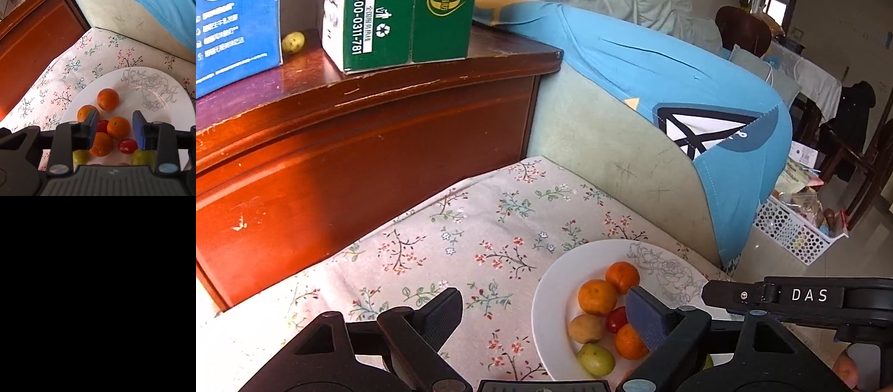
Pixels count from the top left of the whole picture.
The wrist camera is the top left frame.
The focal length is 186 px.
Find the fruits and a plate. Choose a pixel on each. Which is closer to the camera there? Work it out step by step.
Fruits: at (108, 99), depth ≈ 25.4 cm
Plate: at (180, 103), depth ≈ 21.6 cm
Comparison: 21.6 < 25.4
Closer: plate
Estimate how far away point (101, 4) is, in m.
0.338
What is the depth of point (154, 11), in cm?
22.5
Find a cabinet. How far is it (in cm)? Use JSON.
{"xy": [16, 58], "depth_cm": 37.3}
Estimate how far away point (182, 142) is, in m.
0.085
